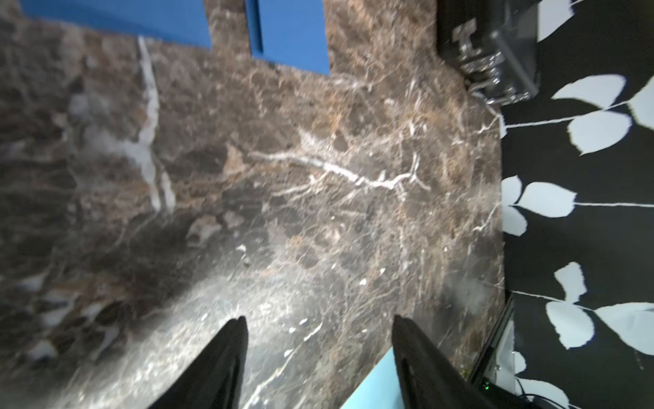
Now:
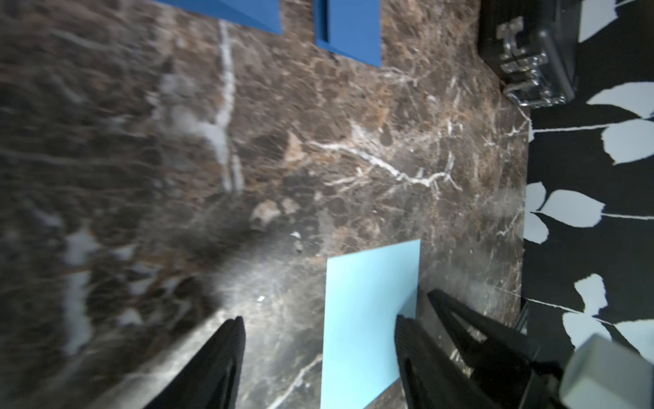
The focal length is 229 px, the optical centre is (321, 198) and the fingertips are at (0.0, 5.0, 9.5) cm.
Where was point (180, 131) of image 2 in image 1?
[95, 151]
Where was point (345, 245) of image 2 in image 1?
[301, 255]
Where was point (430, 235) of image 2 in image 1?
[398, 237]
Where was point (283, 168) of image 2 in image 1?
[222, 182]
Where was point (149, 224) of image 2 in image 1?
[62, 251]
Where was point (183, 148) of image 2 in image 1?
[100, 169]
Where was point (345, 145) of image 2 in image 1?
[294, 154]
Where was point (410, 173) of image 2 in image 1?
[370, 177]
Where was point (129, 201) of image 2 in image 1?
[37, 229]
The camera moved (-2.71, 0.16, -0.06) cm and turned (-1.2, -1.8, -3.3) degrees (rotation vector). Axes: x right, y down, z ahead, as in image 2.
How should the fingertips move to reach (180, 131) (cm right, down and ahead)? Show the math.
Match in image 1: (95, 151)
Lens distortion: small
Corrected for the turn = (95, 151) rotated by (1.2, 1.8, 3.3) degrees = (111, 135)
Disparity in x = 111 − 180 = -69 px
Pixels from centre = 111 − 321 = -210 px
Depth = (focal length × move right − pixels from centre × move ahead) ÷ disparity = (229 × (-2.71) − (-210) × (-0.06)) ÷ (-69) = (-620.59 − 12.6) ÷ (-69) = -633.19 ÷ (-69) = 9.2 cm
Right of the camera ≈ -5.7 cm
Down from the camera ≈ -2.5 cm
From the fingertips = (right, down, depth) − fingertips = (-5.7, -2.5, 9.2) − (0.0, 5.0, 9.5) = (-5.7, -7.5, -0.3) cm
Between the fingers? no
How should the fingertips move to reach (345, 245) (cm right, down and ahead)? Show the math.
Match in image 1: (301, 255)
Lens distortion: small
Corrected for the turn = (301, 255) rotated by (1.2, 1.8, 3.3) degrees = (305, 249)
Disparity in x = 305 − 345 = -40 px
Pixels from centre = 305 − 321 = -16 px
Depth = (focal length × move right − pixels from centre × move ahead) ÷ disparity = (229 × (-2.71) − (-16) × (-0.06)) ÷ (-40) = (-620.59 − 0.96) ÷ (-40) = -621.55 ÷ (-40) = 15.5 cm
Right of the camera ≈ 1.7 cm
Down from the camera ≈ 3.0 cm
From the fingertips = (right, down, depth) − fingertips = (1.7, 3.0, 15.5) − (0.0, 5.0, 9.5) = (1.7, -2.0, 6.0) cm
Between the fingers? no
